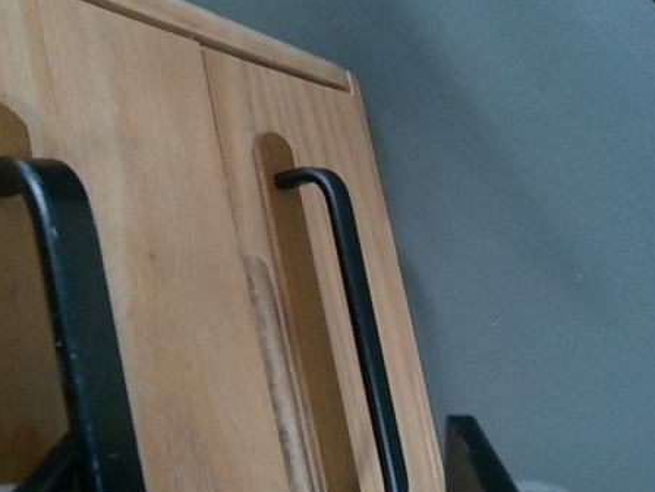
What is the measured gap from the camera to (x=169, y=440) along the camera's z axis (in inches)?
7.49

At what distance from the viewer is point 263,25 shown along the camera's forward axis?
414mm

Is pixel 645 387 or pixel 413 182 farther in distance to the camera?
pixel 413 182

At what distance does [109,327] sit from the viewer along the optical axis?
0.433 ft

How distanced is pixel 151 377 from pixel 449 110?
0.25 metres

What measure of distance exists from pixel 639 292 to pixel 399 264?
141mm

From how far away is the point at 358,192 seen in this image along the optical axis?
0.35 meters

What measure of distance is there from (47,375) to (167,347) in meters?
0.05

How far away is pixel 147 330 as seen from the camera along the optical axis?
0.19 m

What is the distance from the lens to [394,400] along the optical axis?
0.34 meters

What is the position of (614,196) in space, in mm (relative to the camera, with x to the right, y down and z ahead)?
(160, -27, 317)

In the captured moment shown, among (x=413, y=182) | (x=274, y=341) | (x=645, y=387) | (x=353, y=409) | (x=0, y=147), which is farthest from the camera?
(x=413, y=182)

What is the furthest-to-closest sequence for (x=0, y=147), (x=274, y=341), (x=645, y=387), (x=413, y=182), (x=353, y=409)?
(x=413, y=182) > (x=645, y=387) > (x=353, y=409) > (x=274, y=341) > (x=0, y=147)

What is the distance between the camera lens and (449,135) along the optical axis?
0.36 m

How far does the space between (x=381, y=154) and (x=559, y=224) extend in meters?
0.12

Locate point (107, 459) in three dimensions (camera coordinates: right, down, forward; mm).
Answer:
(-48, 47, 122)

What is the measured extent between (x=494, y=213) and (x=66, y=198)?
0.27 m

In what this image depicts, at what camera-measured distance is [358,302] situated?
0.797 feet

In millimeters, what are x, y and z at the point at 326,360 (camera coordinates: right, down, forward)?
(-1, 55, 272)

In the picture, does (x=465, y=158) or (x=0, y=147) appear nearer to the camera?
(x=0, y=147)

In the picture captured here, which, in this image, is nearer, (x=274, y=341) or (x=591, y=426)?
(x=274, y=341)

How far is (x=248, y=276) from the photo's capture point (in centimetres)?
24.3

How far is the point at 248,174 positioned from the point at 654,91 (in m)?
0.22
